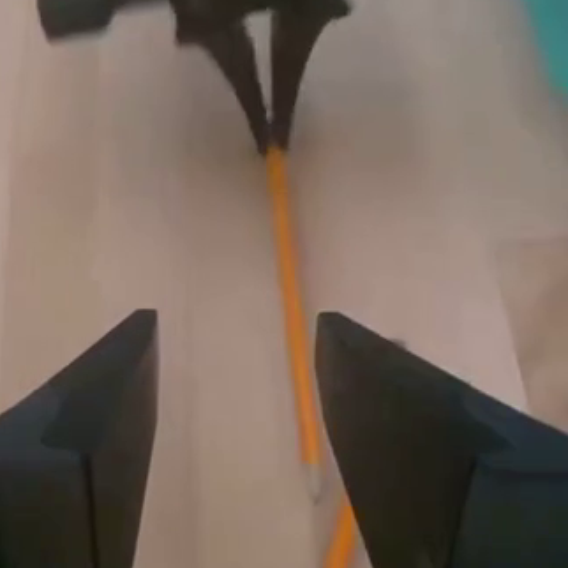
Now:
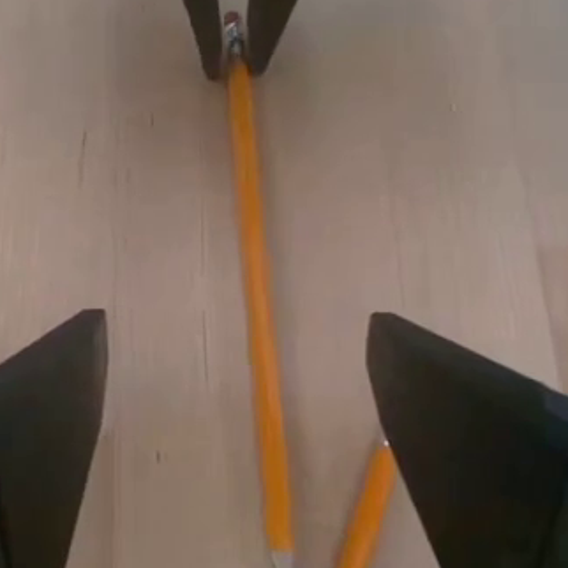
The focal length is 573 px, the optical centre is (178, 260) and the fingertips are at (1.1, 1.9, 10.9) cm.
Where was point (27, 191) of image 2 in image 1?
[127, 235]
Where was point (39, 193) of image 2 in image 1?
[135, 236]
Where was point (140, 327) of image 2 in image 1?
[207, 322]
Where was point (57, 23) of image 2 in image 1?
[142, 119]
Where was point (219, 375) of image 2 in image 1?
[266, 349]
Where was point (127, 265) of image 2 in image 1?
[197, 280]
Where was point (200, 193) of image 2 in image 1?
[248, 230]
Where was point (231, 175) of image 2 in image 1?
[271, 218]
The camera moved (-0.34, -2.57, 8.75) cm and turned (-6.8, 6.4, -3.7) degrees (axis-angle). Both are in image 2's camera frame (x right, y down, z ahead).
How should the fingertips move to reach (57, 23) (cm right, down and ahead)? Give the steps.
Match in image 1: (142, 119)
Lens distortion: small
With the camera's turn undone = (142, 119) rotated by (6.8, -6.4, 3.7) degrees = (86, 38)
Shift in x = 86 - 57 = 29 px
Pixels from centre = 86 - 178 = -92 px
Depth = (focal length × move right - pixels from centre × move ahead) / shift = (573 × (-0.34) - (-92) × 8.75) / 29 = (-194.82 - (-805)) / 29 = 610.18 / 29 = 21.0 cm
Right of the camera = (x - centre x) × depth / focal length = (57 - 178) × 21.0 / 573 = -4.4 cm
Down from the camera = (y - centre y) × depth / focal length = (23 - 260) × 21.0 / 573 = -8.7 cm
From the fingertips = (right, down, depth) - fingertips = (-4.4, -8.7, 21.0) - (1.1, 1.9, 10.9) = (-5.5, -10.6, 10.1) cm
Between the fingers? no
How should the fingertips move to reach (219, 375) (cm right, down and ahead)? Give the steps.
Match in image 1: (266, 349)
Lens distortion: small
With the camera's turn undone = (266, 349) rotated by (6.8, -6.4, 3.7) degrees = (197, 283)
Shift in y = 283 - 375 = -92 px
Pixels from centre = 283 - 260 = 23 px
Depth = (focal length × move down - pixels from centre × move ahead) / shift = (573 × (-2.57) - 23 × 8.75) / (-92) = (-1472.61 - 201.25) / (-92) = -1673.86 / (-92) = 18.2 cm
Right of the camera = (x - centre x) × depth / focal length = (219 - 178) × 18.2 / 573 = 1.3 cm
Down from the camera = (y - centre y) × depth / focal length = (375 - 260) × 18.2 / 573 = 3.7 cm
From the fingertips = (right, down, depth) - fingertips = (1.3, 3.7, 18.2) - (1.1, 1.9, 10.9) = (0.2, 1.8, 7.3) cm
Between the fingers? no
